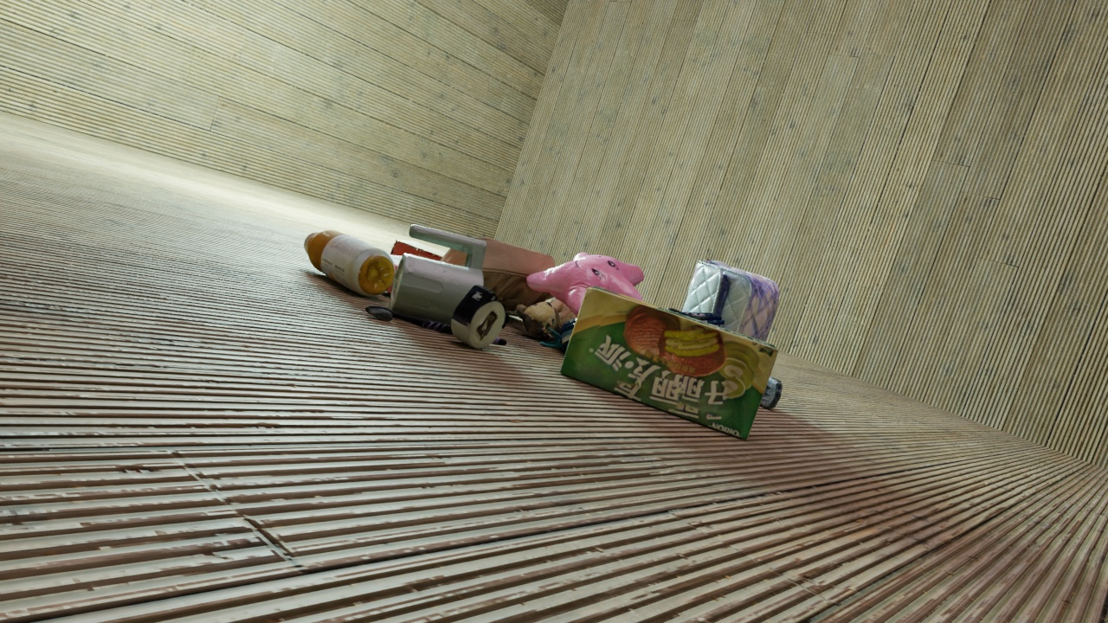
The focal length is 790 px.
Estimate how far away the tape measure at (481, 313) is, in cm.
95.0
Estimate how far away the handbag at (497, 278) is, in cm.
129.4
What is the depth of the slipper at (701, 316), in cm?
108.6
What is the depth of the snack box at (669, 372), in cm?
96.1
